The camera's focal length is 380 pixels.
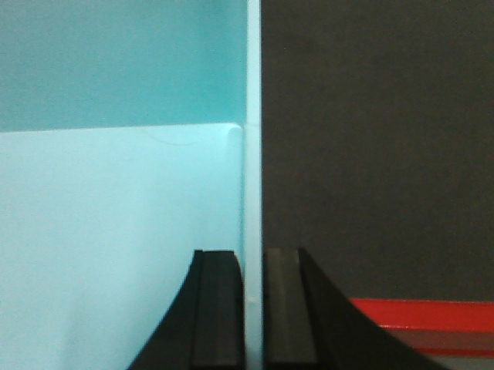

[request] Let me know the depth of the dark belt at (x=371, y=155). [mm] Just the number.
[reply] 504
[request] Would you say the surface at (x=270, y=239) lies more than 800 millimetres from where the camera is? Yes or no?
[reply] No
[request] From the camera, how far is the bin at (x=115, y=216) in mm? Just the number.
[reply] 212
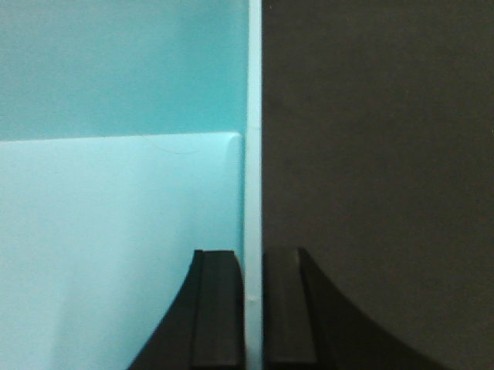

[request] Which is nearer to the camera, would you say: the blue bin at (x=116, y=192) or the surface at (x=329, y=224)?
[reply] blue bin at (x=116, y=192)
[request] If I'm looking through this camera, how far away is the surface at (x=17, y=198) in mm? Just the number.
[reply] 220
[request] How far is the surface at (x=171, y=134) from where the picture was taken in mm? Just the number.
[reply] 238
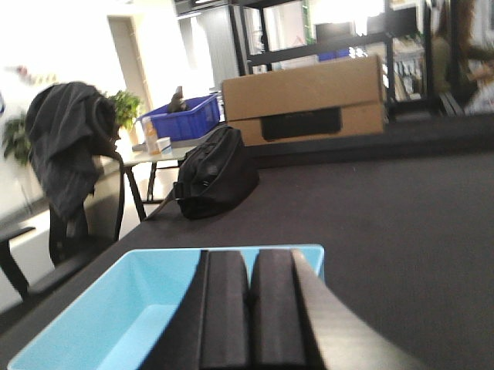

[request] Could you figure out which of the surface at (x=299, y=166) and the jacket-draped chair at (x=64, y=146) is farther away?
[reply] jacket-draped chair at (x=64, y=146)
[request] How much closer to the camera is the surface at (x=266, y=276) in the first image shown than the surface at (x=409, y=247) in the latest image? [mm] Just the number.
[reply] 538
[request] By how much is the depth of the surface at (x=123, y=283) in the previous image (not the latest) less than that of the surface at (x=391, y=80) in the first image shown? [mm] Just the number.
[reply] 374
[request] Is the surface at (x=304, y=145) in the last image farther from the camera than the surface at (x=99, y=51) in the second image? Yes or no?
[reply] Yes
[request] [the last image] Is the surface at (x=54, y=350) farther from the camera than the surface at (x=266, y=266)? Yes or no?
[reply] Yes
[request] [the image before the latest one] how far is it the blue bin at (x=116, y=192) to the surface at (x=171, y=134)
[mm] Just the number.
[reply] 49
